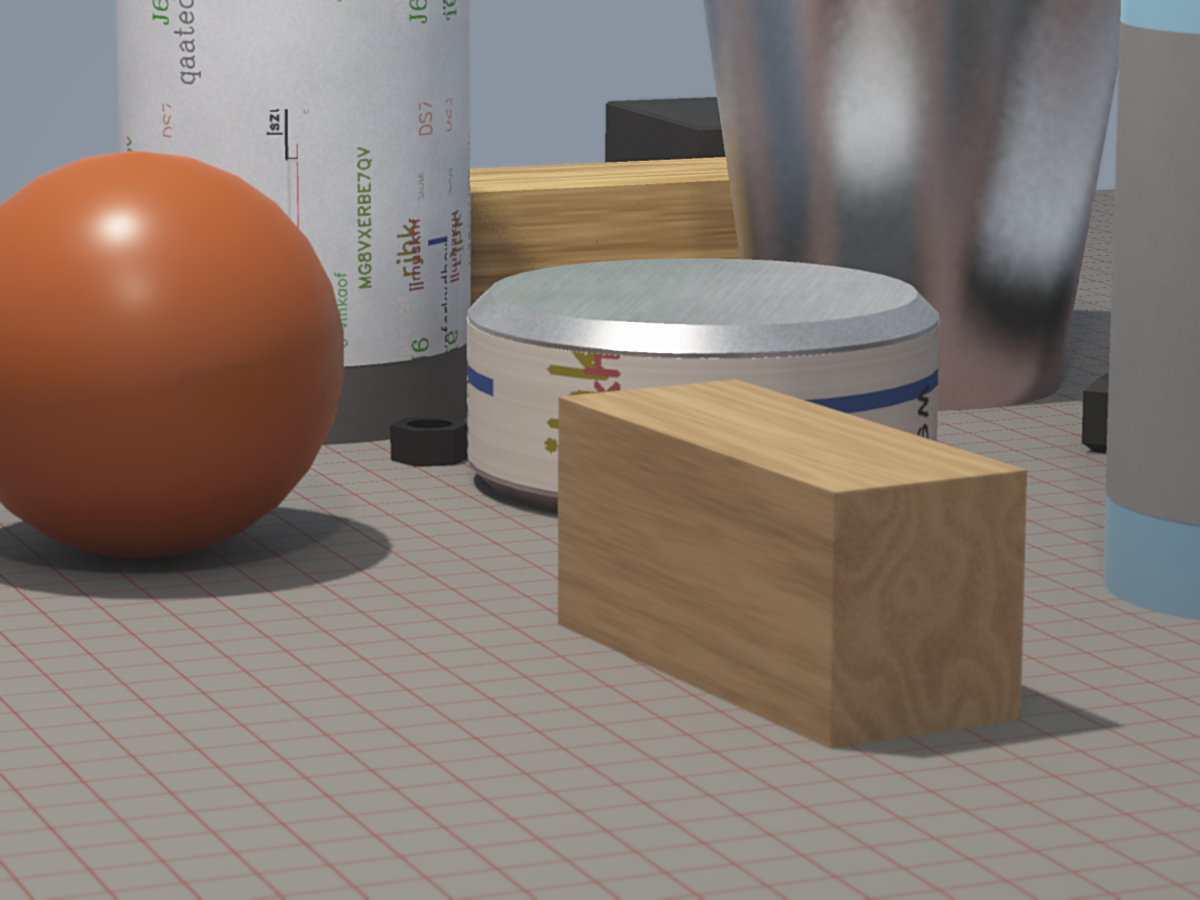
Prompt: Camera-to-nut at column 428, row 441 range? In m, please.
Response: 0.692 m

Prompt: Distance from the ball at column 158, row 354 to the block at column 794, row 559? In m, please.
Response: 0.122 m

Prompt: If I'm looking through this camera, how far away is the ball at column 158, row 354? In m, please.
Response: 0.584 m

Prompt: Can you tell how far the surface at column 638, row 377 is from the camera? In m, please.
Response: 0.637 m

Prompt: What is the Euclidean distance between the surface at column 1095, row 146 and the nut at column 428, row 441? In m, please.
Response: 0.156 m

